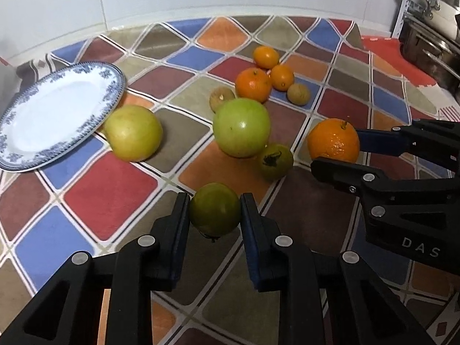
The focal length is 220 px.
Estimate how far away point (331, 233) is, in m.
0.145
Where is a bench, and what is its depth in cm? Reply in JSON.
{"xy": [100, 197], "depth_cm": 16.6}
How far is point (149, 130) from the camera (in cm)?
17.7
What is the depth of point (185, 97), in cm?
25.6
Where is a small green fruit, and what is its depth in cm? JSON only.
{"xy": [214, 208], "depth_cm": 10.2}
